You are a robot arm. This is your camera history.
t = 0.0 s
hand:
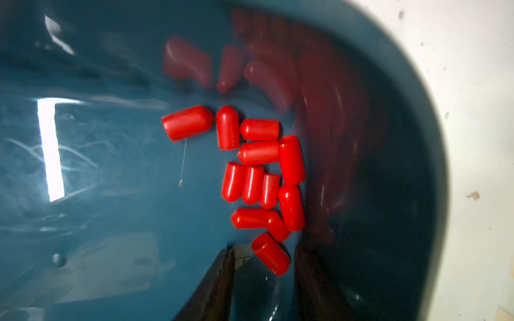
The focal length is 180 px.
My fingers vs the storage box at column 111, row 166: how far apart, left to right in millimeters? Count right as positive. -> -67
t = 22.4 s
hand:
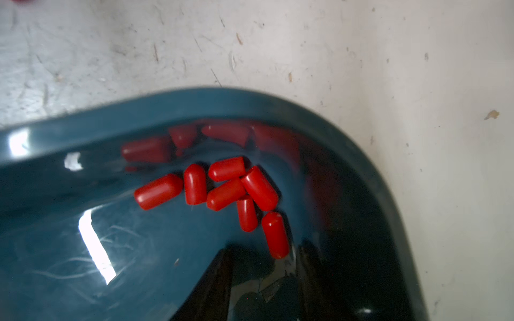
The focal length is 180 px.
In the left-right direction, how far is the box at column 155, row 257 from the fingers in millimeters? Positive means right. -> -53
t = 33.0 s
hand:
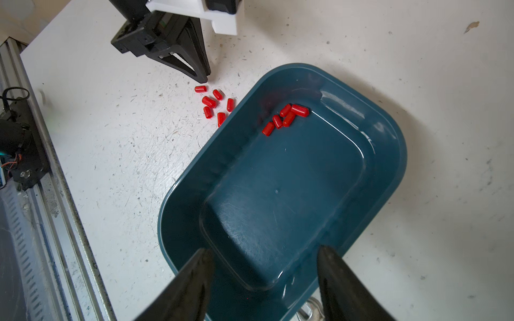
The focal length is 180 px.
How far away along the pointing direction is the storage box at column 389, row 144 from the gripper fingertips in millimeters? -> 104
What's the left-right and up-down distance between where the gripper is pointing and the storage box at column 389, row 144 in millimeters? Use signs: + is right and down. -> +128, -19
